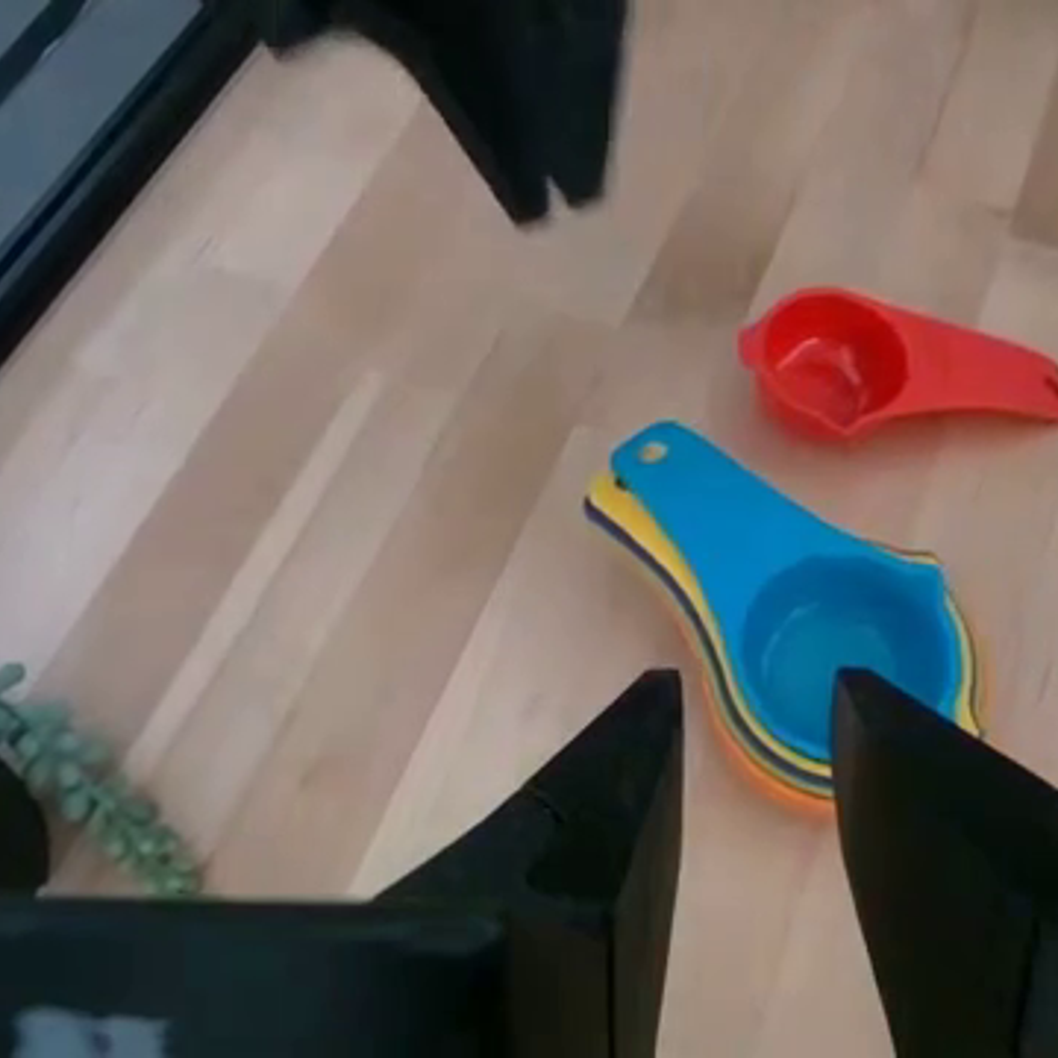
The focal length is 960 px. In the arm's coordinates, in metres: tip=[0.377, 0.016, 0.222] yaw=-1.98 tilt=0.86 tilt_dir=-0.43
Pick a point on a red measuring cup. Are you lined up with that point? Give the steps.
Red measuring cup: at (862, 362)
Spot straight below the gripper: (682, 937)
Offset right in the image ≈ 0.073 m
Offset up in the image ≈ 0.207 m
Image right, in the arm's axes = (cos(yaw), sin(yaw)) = (cos(-1.98), sin(-1.98)) = (-0.398, -0.917)
Image up, in the arm's axes = (-sin(yaw), cos(yaw)) = (0.917, -0.398)
Move = offset right · image right + offset up · image up = 0.073 · (-0.398, -0.917) + 0.207 · (0.917, -0.398) = (0.161, -0.149) m
New position = tip + move = (0.377, 0.016) + (0.161, -0.149) = (0.538, -0.133) m
Length of the move = √(0.161² + (-0.149)²) = 0.219 m
Lined up (within 0.02 m)? 0.219 ≥ 0.02, so no
